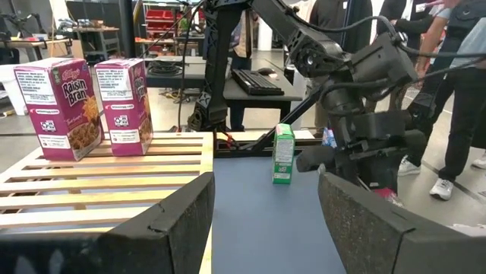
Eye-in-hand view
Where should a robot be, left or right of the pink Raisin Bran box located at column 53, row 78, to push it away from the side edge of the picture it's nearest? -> Left.
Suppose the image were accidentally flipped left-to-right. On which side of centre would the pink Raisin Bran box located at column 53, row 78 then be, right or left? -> Right.
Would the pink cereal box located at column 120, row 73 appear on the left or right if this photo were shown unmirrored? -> Left.
